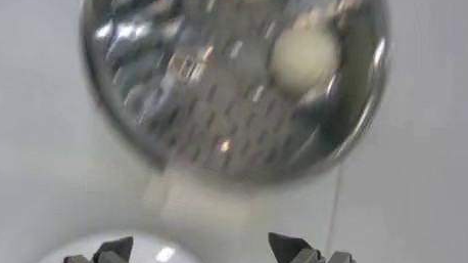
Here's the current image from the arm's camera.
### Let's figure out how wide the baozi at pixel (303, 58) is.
8 cm.

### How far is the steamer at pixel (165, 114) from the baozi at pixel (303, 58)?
16 cm.

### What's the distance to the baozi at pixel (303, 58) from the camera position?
35 cm.

